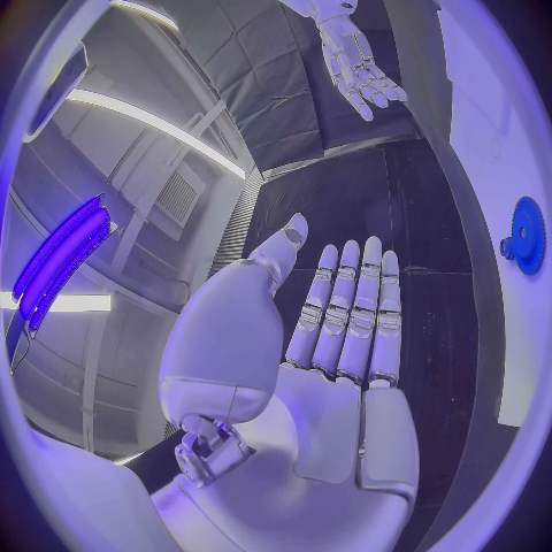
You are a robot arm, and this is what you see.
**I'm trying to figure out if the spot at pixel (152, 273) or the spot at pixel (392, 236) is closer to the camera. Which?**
The spot at pixel (392, 236).

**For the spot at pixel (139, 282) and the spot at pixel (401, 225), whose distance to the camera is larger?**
The spot at pixel (139, 282).

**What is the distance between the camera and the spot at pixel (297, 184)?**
0.998 meters.

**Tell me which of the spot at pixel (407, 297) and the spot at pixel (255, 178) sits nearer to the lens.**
The spot at pixel (407, 297).

